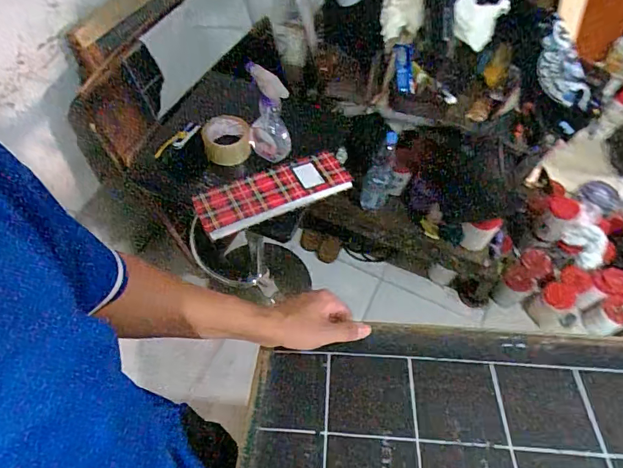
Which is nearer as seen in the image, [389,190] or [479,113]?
[479,113]

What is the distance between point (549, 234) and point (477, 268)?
0.30 metres

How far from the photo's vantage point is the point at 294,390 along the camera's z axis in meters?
0.52

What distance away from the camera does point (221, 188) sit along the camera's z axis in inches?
34.32

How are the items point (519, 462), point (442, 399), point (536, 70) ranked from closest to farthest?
1. point (519, 462)
2. point (442, 399)
3. point (536, 70)

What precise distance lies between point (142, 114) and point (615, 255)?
1.72 meters

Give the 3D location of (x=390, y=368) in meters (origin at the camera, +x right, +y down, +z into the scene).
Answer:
(0.098, 0.165, 0.540)

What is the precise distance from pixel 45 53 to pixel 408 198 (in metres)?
1.11

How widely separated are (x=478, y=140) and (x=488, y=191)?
0.995 ft

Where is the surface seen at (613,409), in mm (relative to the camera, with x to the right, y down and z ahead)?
(347, 202, 503)

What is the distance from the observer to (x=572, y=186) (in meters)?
1.97

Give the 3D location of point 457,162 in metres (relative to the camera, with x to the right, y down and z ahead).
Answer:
(0.442, -0.218, 1.331)

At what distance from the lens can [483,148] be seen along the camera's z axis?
126.7 centimetres

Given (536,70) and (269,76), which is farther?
(536,70)

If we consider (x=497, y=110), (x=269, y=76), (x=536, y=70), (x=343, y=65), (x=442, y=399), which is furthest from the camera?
(x=343, y=65)

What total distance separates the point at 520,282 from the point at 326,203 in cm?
79.2

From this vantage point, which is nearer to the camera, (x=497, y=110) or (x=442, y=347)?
(x=442, y=347)

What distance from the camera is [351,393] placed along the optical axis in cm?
51.5

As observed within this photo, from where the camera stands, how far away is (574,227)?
1576mm

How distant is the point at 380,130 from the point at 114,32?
2.608 feet

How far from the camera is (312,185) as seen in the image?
0.91 metres

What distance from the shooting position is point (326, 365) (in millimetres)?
536

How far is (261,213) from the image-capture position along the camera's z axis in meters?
0.84
